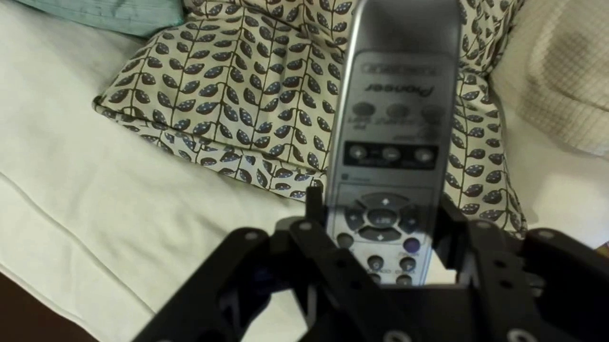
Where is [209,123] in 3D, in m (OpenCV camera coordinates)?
(-0.100, -0.051, 0.359)

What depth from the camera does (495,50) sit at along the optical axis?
0.443m

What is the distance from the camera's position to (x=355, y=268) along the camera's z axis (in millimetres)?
94

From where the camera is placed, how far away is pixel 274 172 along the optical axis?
0.384m

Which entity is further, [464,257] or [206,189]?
[206,189]

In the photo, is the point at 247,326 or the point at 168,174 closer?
the point at 247,326

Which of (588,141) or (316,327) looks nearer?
(316,327)

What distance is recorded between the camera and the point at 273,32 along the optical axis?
39.5 cm

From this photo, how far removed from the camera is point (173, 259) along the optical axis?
35.9 centimetres

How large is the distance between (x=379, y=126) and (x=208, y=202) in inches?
11.02

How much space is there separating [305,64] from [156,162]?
7.56 inches

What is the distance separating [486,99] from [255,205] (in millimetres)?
284

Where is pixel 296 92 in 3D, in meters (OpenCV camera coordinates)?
(-0.011, -0.087, 0.379)

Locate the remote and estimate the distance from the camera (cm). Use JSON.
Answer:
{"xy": [392, 162], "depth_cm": 13.4}

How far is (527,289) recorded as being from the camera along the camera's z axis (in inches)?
3.40

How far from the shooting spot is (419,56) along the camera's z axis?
0.121 metres

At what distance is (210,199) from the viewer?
37.2 centimetres

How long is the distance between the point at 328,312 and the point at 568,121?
36.3 cm
